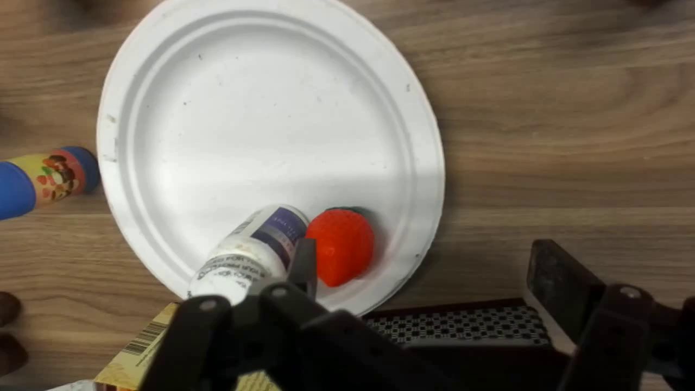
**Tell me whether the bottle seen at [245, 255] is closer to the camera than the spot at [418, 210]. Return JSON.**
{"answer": true}

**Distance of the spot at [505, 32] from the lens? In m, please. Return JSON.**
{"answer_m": 0.210}

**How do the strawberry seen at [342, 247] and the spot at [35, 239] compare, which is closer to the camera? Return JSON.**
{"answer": "strawberry seen at [342, 247]"}

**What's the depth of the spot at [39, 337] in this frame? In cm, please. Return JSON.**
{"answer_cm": 34.6}

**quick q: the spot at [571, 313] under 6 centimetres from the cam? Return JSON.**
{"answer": false}

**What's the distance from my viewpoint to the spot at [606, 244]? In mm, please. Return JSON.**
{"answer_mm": 237}

